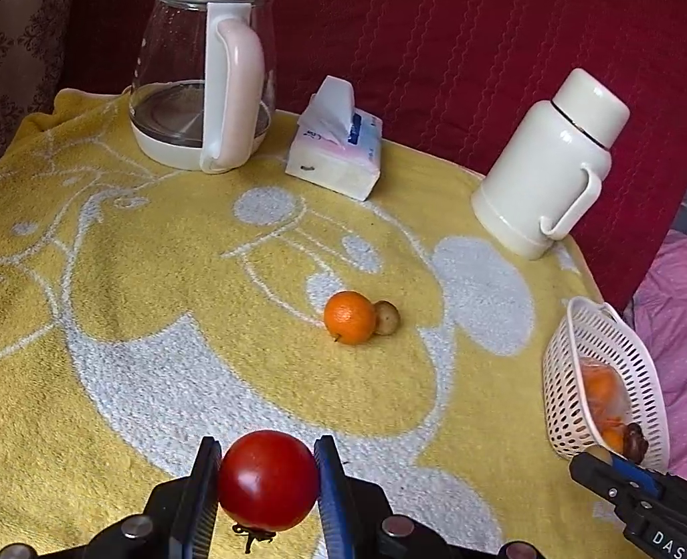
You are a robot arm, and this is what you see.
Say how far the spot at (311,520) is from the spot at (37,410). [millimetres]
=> Somewhere around 184 mm.
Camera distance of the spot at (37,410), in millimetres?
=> About 191 mm.
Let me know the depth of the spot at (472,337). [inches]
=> Somewhere near 14.4 in.
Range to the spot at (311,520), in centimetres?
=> 21.6 cm or so.
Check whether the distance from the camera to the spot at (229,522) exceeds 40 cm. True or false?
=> false
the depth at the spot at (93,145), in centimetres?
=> Roughly 36.4 cm.
